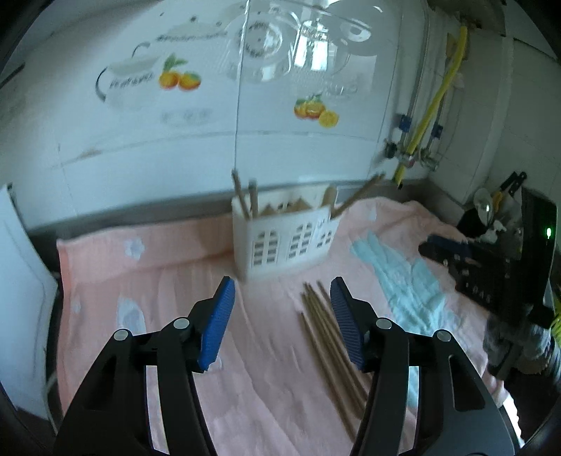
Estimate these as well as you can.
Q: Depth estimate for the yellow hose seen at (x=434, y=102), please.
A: About 36.5 centimetres.
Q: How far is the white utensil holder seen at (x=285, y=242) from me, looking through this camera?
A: About 34.2 centimetres.
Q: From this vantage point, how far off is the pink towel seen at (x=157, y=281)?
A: About 34.0 centimetres.
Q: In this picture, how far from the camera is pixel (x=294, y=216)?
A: About 31.2 centimetres.
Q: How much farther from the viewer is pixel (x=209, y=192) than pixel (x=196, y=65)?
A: About 14.8 centimetres.
